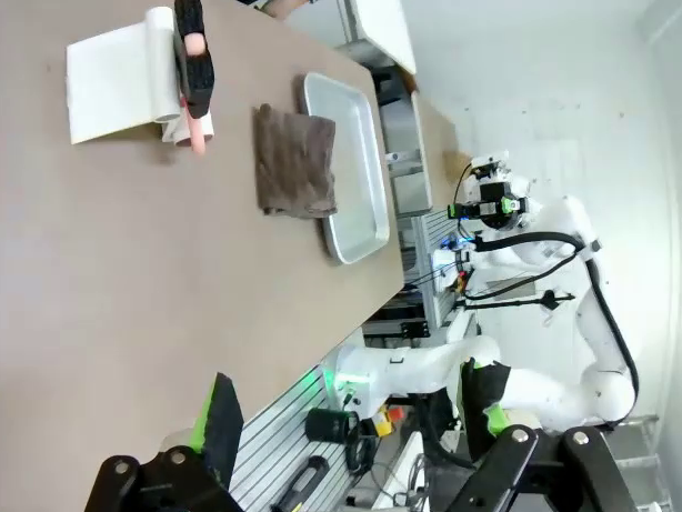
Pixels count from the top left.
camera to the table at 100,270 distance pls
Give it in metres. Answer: I'd estimate 0.32 m.
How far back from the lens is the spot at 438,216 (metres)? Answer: Estimated at 2.30 m.
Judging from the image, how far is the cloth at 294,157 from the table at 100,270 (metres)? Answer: Estimated: 0.36 m.
